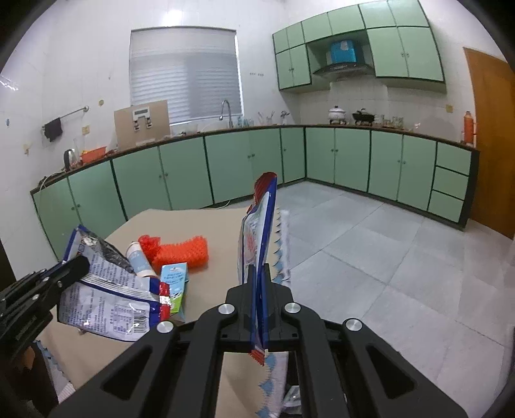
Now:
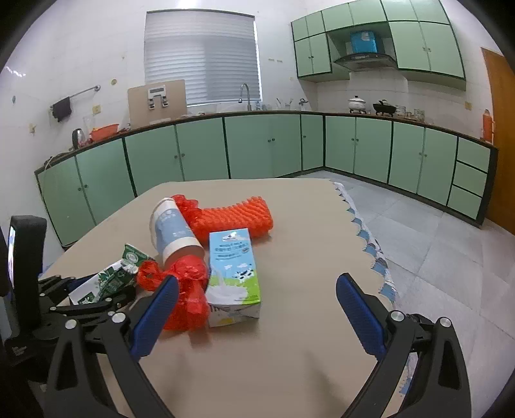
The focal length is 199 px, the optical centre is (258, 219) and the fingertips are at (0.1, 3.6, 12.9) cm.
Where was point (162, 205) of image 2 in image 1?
[131, 248]
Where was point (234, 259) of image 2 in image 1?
[174, 284]
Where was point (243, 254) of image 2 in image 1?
[179, 281]
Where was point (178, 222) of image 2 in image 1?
[140, 260]
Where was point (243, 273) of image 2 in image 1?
[175, 294]
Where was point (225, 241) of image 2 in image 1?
[171, 272]
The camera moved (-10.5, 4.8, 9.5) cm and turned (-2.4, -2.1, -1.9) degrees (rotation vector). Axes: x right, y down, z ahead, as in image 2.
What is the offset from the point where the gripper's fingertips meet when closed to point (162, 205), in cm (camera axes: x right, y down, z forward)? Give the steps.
Match in image 1: (131, 248)
Lens distortion: too large to triangulate
Depth ~ 22.2 cm
Right of the camera ~ -11.7 cm
Down from the camera ~ -1.7 cm
From the fingertips = (right, down, depth) - fingertips = (-11.7, -1.7, 22.2) - (0.1, 3.6, 12.9) = (-11.8, -5.3, 9.3) cm
Is that point where the fingertips would close? no
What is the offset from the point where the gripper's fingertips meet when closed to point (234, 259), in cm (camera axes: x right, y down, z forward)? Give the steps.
Match in image 1: (174, 284)
Lens distortion: too large to triangulate
Depth ~ 20.5 cm
Right of the camera = (x - centre x) * depth / focal length = (234 - 258) * 20.5 / 199 = -2.5 cm
Down from the camera = (y - centre y) * depth / focal length = (259 - 219) * 20.5 / 199 = 4.1 cm
From the fingertips = (right, down, depth) - fingertips = (-2.5, 4.1, 20.5) - (0.1, 3.6, 12.9) = (-2.6, 0.5, 7.6) cm
Is that point where the fingertips would close? no
